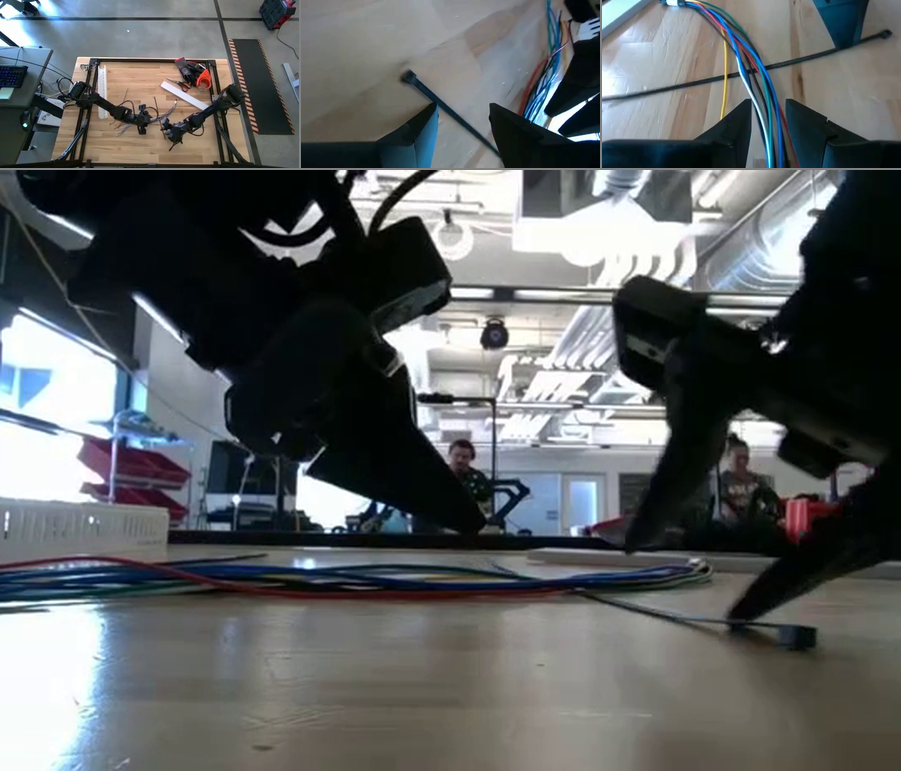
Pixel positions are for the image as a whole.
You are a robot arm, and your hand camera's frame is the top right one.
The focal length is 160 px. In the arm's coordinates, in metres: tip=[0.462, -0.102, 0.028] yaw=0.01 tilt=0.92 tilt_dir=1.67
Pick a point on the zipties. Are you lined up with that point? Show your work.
Zipties: at (736, 76)
Where the gripper would land if lowered vertically: (769, 120)
Offset right in the picture ≈ -0.031 m
Offset up in the picture ≈ 0.046 m
Picture right, in the arm's axes = (cos(yaw), sin(yaw)) = (cos(0.01), sin(0.01)) = (1.000, 0.010)
Picture up, in the arm's axes = (-sin(yaw), cos(yaw)) = (-0.010, 1.000)
Move = offset right × picture right + offset up × picture up = -0.031 × (1.000, 0.010) + 0.046 × (-0.010, 1.000) = (-0.031, 0.046) m
Target = tip + move = (0.462, -0.102) + (-0.031, 0.046) = (0.431, -0.056) m
Length of the move = √((-0.031)² + 0.046²) = 0.055 m
Lined up (within 0.02 m)? 0.055 ≥ 0.02, so no
